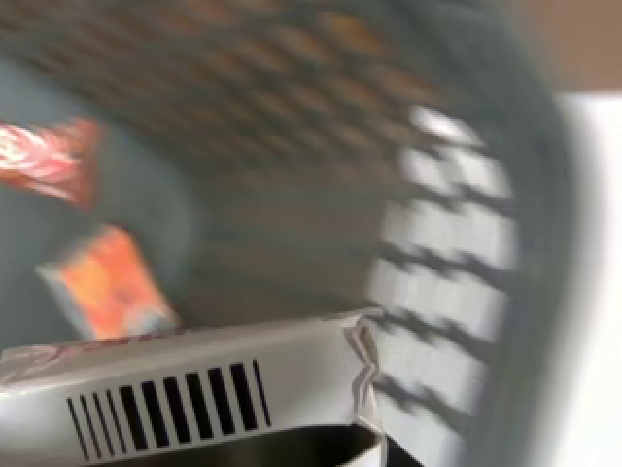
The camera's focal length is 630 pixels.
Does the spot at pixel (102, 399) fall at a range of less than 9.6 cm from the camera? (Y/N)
Y.
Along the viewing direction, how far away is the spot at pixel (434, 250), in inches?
Roughly 13.7 in.
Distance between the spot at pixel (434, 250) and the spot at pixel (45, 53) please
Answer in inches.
Roughly 9.1 in.
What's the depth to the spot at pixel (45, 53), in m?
Roughly 0.317 m.
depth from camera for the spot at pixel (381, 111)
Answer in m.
Roughly 0.312 m.
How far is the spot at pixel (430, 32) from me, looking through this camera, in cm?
Roughly 25.7 cm.
